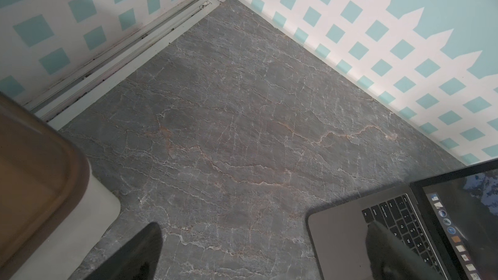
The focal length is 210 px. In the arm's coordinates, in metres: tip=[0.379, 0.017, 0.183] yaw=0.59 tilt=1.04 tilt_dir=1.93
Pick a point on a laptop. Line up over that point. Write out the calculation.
Laptop: at (474, 217)
Spot straight below the gripper: (208, 242)
Offset right in the picture ~ 0.361 m
Offset up in the picture ~ 0.028 m
Picture right, in the arm's axes = (cos(yaw), sin(yaw)) = (cos(0.59), sin(0.59)) = (0.831, 0.556)
Picture up, in the arm's axes = (-sin(yaw), cos(yaw)) = (-0.556, 0.831)
Move = offset right * picture right + offset up * picture up = 0.361 * (0.831, 0.556) + 0.028 * (-0.556, 0.831) = (0.284, 0.224) m
Goal = tip + move = (0.379, 0.017) + (0.284, 0.224) = (0.663, 0.241) m
Distance to move = sqrt(0.284**2 + 0.224**2) = 0.362 m
Already lined up (within 0.02 m)? 0.362 >= 0.02, so no
